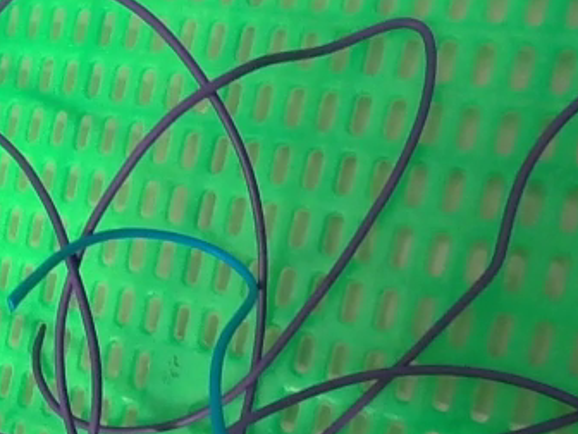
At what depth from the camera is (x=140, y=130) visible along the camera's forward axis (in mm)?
145

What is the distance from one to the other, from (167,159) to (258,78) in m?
0.025

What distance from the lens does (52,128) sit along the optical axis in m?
0.151

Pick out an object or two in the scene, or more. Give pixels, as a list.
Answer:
- teal-blue cable (215, 398)

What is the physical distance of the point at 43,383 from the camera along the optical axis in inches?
5.48

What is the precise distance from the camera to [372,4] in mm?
135

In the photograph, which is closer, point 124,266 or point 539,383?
point 539,383

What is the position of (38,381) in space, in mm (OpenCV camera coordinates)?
(-54, 35, 139)

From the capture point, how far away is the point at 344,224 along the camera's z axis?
130 mm

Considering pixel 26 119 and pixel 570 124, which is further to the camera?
pixel 26 119

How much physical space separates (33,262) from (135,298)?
27 millimetres

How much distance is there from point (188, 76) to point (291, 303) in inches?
2.07

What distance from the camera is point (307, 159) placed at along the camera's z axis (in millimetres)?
134

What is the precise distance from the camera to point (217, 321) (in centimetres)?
13.4

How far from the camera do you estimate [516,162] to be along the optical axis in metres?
0.124

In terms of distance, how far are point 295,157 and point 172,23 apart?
4.1cm

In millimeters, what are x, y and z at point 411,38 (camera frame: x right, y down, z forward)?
(22, -32, 132)
